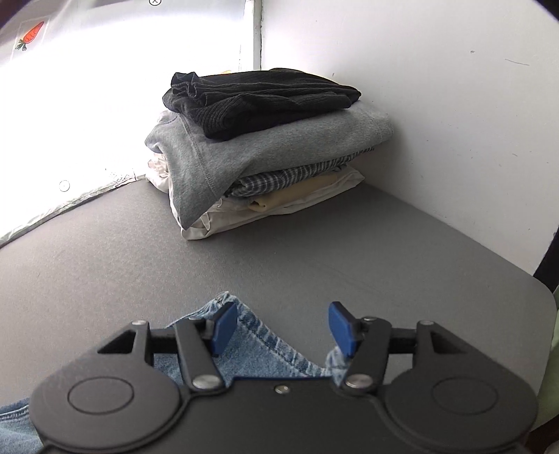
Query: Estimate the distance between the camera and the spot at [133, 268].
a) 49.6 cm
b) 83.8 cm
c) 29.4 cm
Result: c
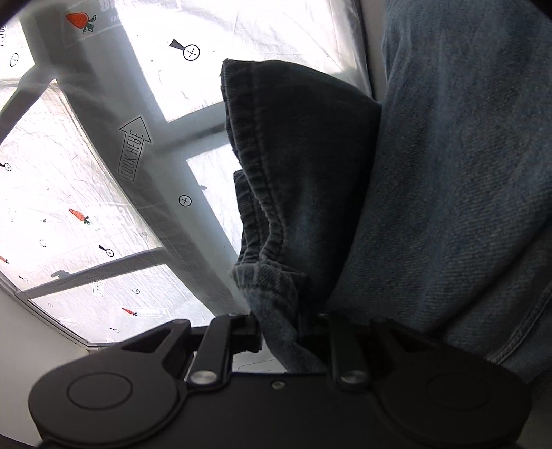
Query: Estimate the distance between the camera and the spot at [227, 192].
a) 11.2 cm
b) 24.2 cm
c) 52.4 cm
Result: c
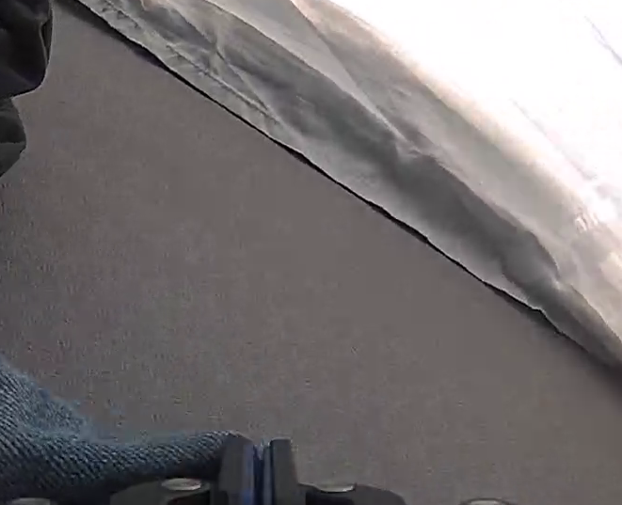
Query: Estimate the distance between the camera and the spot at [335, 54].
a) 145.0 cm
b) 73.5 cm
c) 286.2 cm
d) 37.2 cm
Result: d
